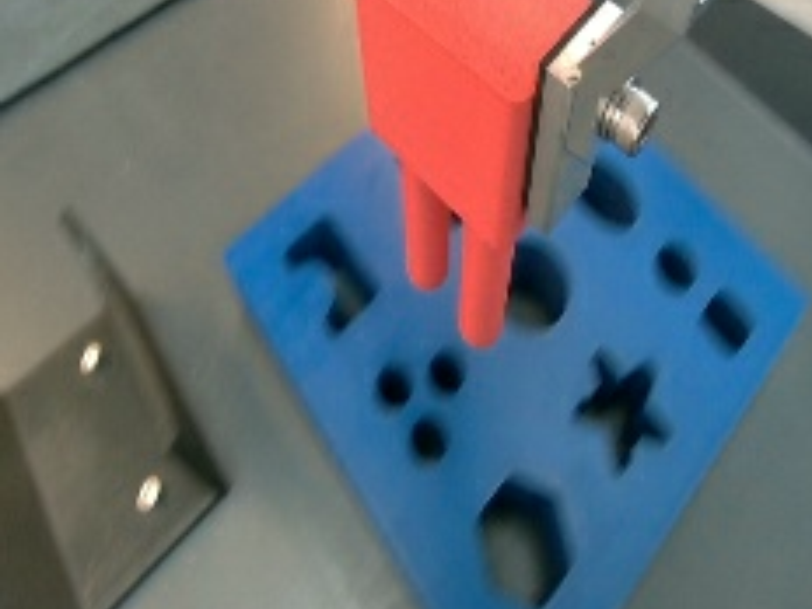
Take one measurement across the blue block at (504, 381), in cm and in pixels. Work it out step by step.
Real size ≈ 23.4 cm
Endpoints: (346, 477), (742, 239)
Size in pixels = √((742 − 346)² + (477 − 239)²) = 462 px
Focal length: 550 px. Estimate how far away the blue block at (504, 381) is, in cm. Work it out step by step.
Distance from the camera = focal length × real size ÷ size in pixels = 550 × 23.4 ÷ 462 = 27.9 cm
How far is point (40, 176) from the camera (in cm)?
37.5
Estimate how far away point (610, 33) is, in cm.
10.2
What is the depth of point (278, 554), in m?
0.282
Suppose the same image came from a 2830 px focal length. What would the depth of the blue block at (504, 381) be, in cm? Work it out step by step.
Distance from the camera = focal length × real size ÷ size in pixels = 2830 × 23.4 ÷ 462 = 143.3 cm
